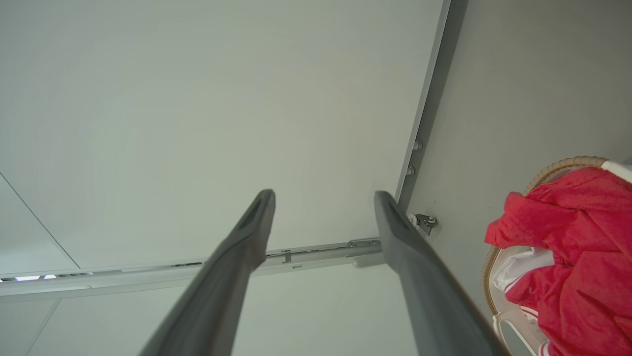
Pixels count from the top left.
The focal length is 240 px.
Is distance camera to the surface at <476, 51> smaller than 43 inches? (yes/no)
yes

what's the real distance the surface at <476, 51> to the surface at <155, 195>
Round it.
34 inches

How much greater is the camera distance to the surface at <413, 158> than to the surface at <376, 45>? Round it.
11 inches

